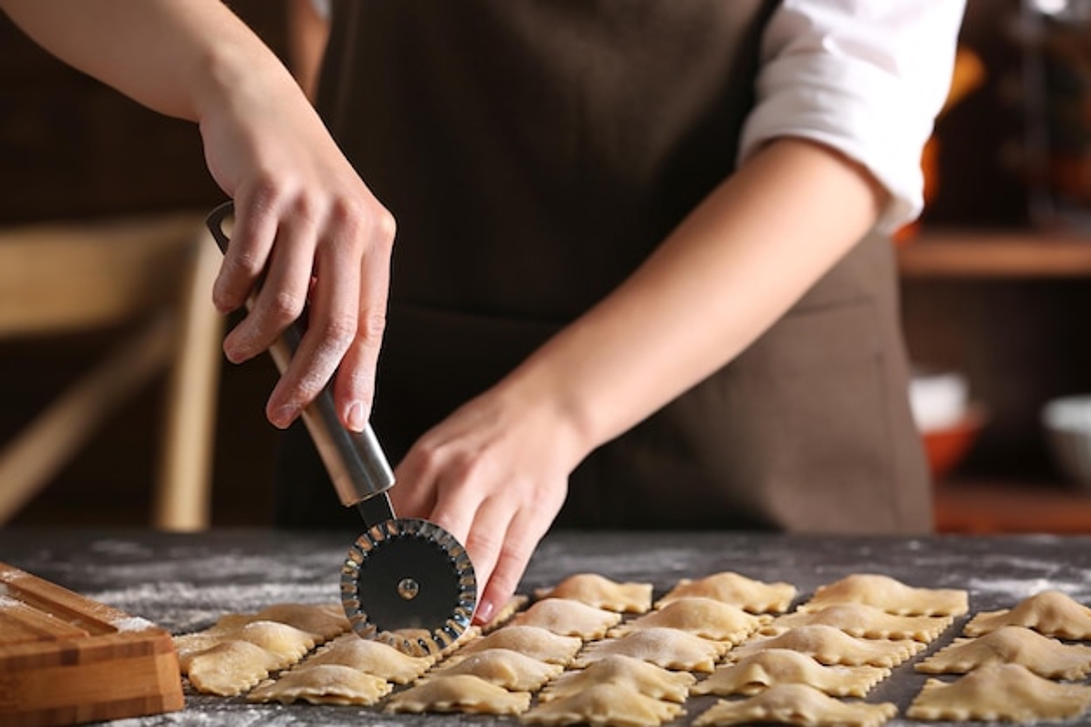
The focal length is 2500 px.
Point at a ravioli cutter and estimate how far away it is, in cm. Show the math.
Pixel: (393, 548)
Edge pixels: (218, 210), (441, 649)
Size in pixels = sqrt((441 - 218)^2 + (649 - 210)^2) = 492 px
Real size ≈ 19.3 cm
Depth = focal length * real size / size in pixels = 2500 * 19.3 / 492 = 98.1 cm
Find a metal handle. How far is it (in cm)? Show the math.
Pixel: (321, 415)
Edge pixels: (213, 210), (370, 495)
Size in pixels = sqrt((370 - 213)^2 + (495 - 210)^2) = 325 px
Real size ≈ 12.8 cm
Depth = focal length * real size / size in pixels = 2500 * 12.8 / 325 = 98.5 cm
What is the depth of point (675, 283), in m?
1.155
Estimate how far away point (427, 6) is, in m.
1.281
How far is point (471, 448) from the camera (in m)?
1.078
